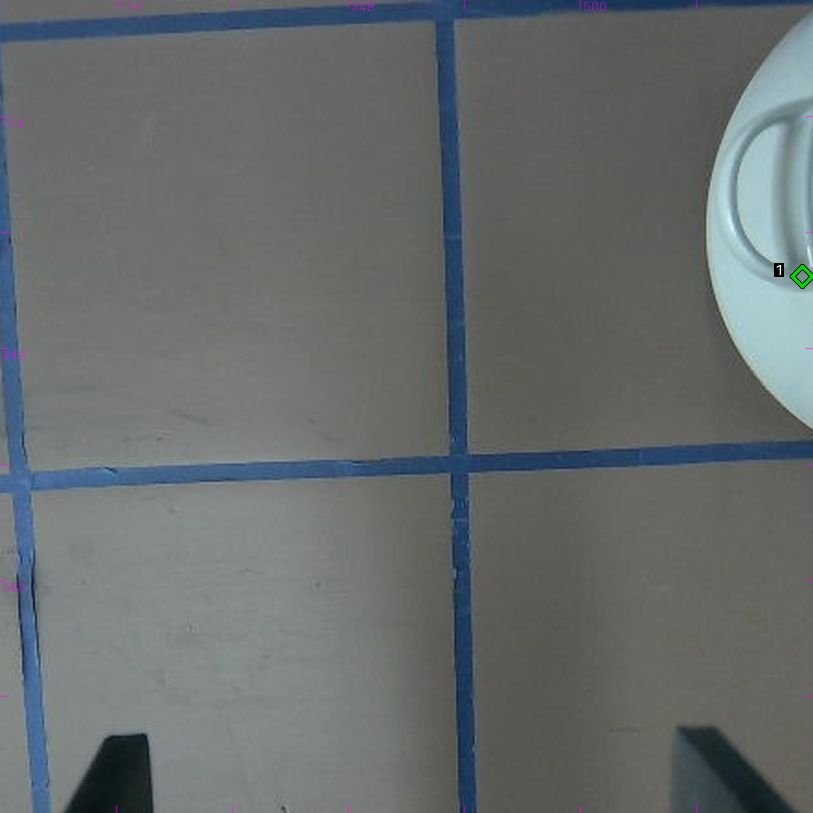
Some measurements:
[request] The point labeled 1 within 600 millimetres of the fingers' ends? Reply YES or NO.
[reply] YES
